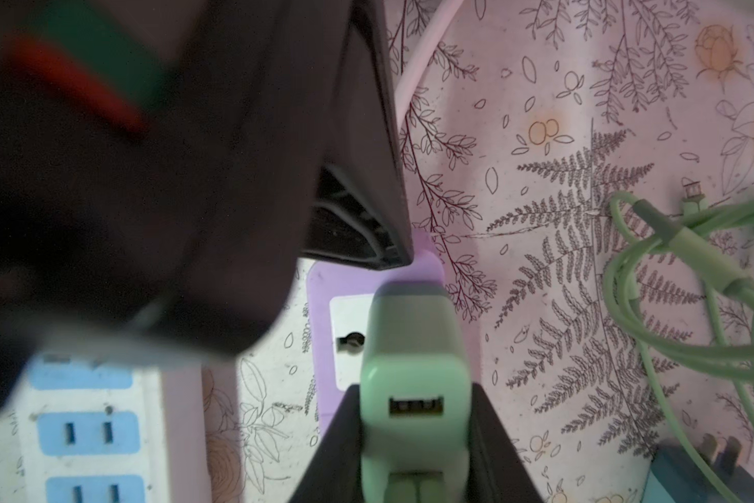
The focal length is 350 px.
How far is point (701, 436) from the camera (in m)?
0.18
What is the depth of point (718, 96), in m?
0.15
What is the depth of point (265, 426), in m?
0.16
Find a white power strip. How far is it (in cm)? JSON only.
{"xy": [112, 434], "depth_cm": 12.4}
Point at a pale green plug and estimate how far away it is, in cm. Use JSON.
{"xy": [416, 383], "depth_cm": 7.6}
